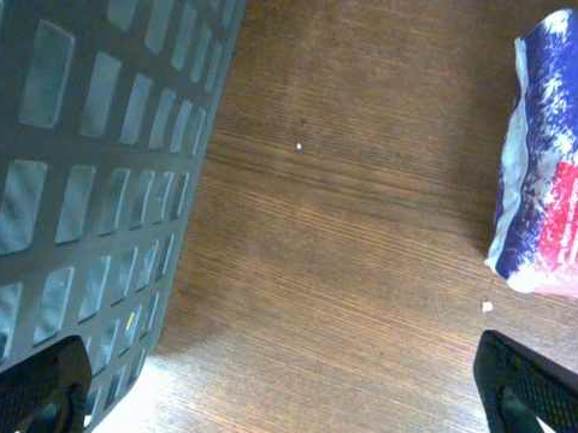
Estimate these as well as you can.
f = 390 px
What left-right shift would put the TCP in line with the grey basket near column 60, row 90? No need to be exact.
left 6 cm
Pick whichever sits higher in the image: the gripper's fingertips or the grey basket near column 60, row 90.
the grey basket near column 60, row 90
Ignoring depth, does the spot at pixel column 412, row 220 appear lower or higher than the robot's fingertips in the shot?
higher
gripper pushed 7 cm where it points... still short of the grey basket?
no
